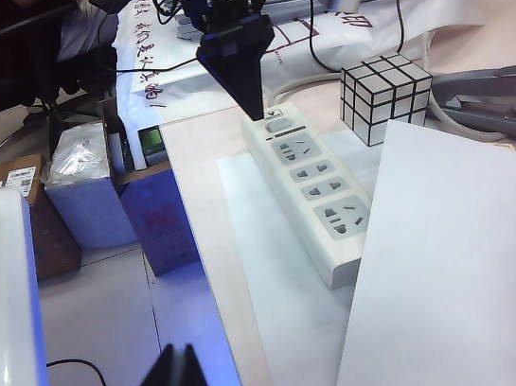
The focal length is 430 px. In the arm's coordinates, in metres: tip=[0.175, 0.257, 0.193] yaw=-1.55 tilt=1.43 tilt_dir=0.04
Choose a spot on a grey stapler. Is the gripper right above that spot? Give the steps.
Grey stapler: pixel (476, 97)
Where the gripper would land: below the image
Offset right in the image ≈ 0.213 m
Offset up in the image ≈ 0.298 m
Image right, in the arm's axes = (cos(yaw), sin(yaw)) = (cos(-1.55), sin(-1.55)) = (0.021, -1.000)
Image up, in the arm's axes = (-sin(yaw), cos(yaw)) = (1.000, 0.021)
Move = offset right × image right + offset up × image up = 0.213 × (0.021, -1.000) + 0.298 × (1.000, 0.021) = (0.302, -0.207) m
Goal = tip + move = (0.175, 0.257) + (0.302, -0.207) = (0.477, 0.050) m
Length of the move = √(0.302² + (-0.207)²) = 0.366 m
Lined up (within 0.02 m)? 0.366 ≥ 0.02, so no
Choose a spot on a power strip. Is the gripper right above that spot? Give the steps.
Power strip: pixel (325, 202)
Where the gripper would land: below the image
Offset right in the image ≈ 0.063 m
Offset up in the image ≈ 0.185 m
Image right, in the arm's axes = (cos(yaw), sin(yaw)) = (cos(-1.55), sin(-1.55)) = (0.021, -1.000)
Image up, in the arm's axes = (-sin(yaw), cos(yaw)) = (1.000, 0.021)
Move = offset right × image right + offset up × image up = 0.063 × (0.021, -1.000) + 0.185 × (1.000, 0.021) = (0.186, -0.059) m
Goal = tip + move = (0.175, 0.257) + (0.186, -0.059) = (0.361, 0.198) m
Length of the move = √(0.186² + (-0.059)²) = 0.195 m
Lined up (within 0.02 m)? 0.195 ≥ 0.02, so no
